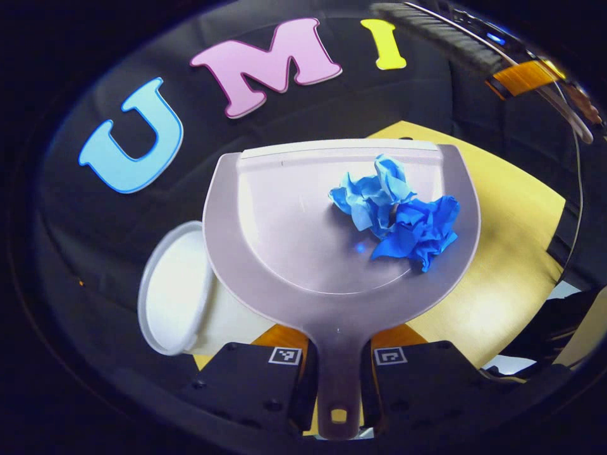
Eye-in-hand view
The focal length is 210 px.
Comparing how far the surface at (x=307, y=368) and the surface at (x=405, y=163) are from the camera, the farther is the surface at (x=405, y=163).
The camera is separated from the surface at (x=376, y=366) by 2.3 in.
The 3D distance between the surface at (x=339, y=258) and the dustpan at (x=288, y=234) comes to 1.7 in.
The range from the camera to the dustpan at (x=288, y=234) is 5.9 in.
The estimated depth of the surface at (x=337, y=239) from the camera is 5.6 in.
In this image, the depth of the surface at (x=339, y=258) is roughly 5.5 in.
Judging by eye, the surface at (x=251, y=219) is 6.1 in from the camera.
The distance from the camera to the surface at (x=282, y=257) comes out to 5.8 in.
